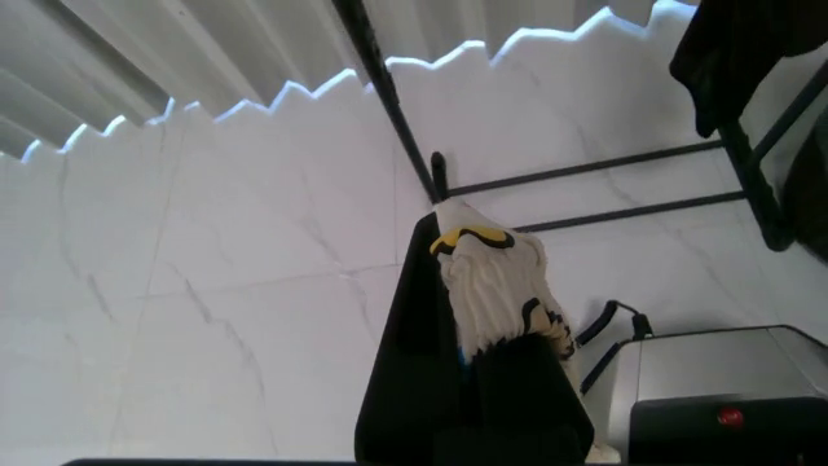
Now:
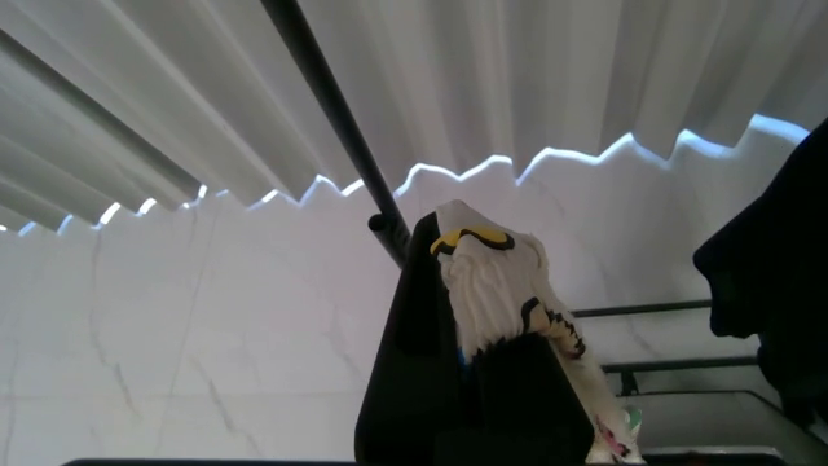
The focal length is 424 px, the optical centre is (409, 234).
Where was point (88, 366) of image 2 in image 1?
[61, 281]
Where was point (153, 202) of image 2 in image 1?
[121, 119]
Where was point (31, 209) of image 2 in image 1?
out of view
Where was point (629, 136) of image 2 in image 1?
[606, 10]
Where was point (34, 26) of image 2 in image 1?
out of view
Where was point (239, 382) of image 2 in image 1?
[216, 277]
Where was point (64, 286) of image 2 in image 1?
[31, 211]
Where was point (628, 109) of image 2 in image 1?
out of view
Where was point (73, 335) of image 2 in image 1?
[43, 254]
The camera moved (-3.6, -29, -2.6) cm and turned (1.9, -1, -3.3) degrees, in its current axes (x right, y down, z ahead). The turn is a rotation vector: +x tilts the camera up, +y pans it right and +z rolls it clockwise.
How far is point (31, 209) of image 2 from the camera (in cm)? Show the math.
Match in image 1: out of view, so can't triangulate
Depth by eye ≈ 151.6 cm
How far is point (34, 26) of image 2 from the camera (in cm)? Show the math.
Match in image 1: out of view, so can't triangulate
Depth by eye ≈ 93.6 cm
